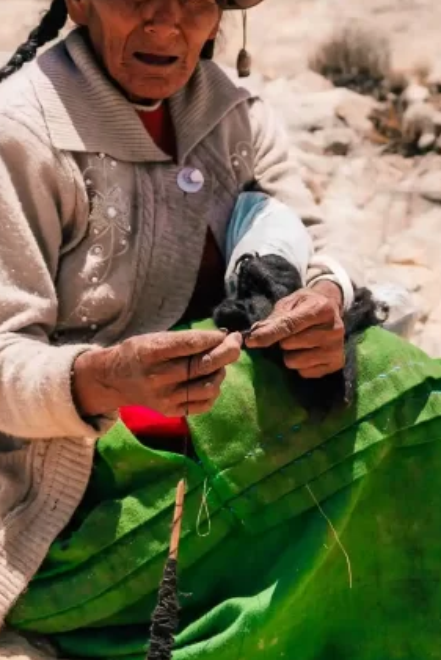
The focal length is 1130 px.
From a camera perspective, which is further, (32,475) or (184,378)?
(32,475)

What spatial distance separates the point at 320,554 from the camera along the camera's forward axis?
2292 millimetres

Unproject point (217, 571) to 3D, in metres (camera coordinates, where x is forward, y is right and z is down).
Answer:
(2.43, -0.01, 0.52)

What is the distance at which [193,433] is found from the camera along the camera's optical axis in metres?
2.31

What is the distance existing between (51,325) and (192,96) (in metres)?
0.72

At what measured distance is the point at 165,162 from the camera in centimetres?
266

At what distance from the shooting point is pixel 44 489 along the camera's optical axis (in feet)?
7.98

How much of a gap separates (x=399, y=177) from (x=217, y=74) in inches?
95.1

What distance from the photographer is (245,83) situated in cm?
531

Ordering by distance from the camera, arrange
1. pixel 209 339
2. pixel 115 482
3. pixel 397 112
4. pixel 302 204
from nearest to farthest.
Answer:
pixel 209 339, pixel 115 482, pixel 302 204, pixel 397 112

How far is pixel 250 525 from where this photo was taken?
2354 mm

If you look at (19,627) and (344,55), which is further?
(344,55)

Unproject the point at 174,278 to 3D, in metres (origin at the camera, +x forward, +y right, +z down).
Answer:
(2.63, -0.11, -0.12)

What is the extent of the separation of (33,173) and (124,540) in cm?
80

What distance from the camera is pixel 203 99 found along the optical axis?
2.78 metres

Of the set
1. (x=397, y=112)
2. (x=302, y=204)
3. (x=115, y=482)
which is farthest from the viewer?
(x=397, y=112)

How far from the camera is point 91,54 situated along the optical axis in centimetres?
261

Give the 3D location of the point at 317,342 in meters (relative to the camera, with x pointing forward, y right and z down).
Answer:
(2.25, 0.19, 0.03)

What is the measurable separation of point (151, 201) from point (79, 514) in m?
0.73

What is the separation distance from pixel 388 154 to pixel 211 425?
3250mm

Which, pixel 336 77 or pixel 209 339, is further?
pixel 336 77

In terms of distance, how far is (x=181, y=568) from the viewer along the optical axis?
241 cm

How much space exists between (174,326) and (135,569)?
1.86 feet
